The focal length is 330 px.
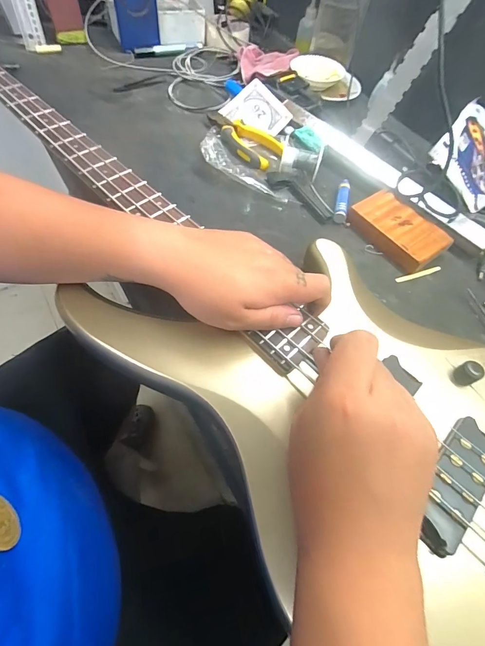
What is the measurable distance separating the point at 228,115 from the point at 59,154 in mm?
293

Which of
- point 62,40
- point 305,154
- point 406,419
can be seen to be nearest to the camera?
point 406,419

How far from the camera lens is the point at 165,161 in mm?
497

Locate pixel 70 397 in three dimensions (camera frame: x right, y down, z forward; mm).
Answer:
(-280, 121, 539)

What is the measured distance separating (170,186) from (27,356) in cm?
35.6

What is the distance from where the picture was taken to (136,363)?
0.29 metres

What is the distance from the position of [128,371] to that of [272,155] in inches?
16.37

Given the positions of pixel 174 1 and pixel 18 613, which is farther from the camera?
pixel 174 1

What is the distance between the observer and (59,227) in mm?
256

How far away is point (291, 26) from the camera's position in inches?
30.55

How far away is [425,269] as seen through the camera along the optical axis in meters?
0.44

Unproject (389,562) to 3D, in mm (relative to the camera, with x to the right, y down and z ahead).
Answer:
(78, 127, 176)

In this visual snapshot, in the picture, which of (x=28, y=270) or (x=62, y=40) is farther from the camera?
(x=62, y=40)

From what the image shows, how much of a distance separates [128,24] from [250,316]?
26.99 inches

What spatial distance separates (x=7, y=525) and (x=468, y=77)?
0.80 meters

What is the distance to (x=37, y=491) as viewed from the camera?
0.938 feet

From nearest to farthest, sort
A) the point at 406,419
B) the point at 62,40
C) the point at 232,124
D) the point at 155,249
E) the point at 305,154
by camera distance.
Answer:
the point at 406,419 < the point at 155,249 < the point at 305,154 < the point at 232,124 < the point at 62,40

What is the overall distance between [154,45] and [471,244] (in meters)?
0.68

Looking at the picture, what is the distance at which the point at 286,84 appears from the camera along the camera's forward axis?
0.58m

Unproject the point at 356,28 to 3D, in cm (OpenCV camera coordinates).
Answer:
(21.1, -54.6, 61.4)

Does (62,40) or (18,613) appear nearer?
(18,613)

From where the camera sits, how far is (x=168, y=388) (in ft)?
0.97

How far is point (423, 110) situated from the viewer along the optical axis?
0.56 metres
